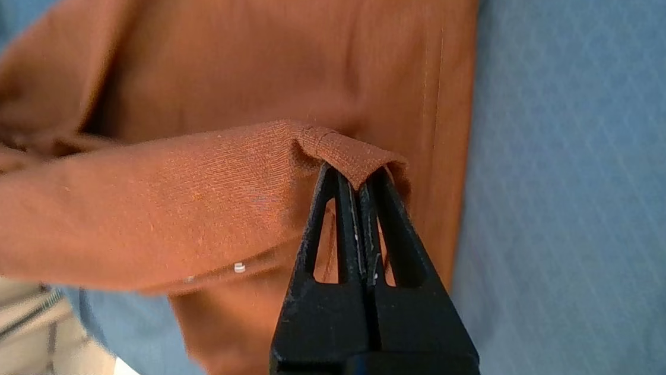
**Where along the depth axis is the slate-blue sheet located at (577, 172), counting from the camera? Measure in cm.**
15.2

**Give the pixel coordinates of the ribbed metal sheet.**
Not in view

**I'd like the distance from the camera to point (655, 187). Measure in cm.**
14.3

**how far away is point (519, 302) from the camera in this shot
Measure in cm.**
17.1

